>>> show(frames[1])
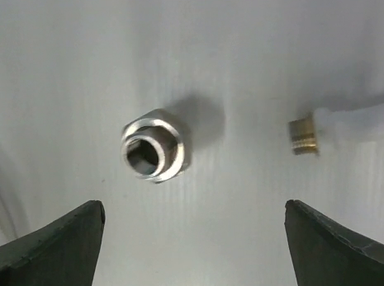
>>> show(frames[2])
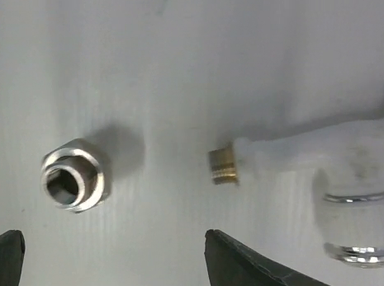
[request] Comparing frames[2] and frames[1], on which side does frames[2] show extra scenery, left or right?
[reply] right
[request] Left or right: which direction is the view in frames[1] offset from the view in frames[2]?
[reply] left
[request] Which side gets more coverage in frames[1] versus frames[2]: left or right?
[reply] left
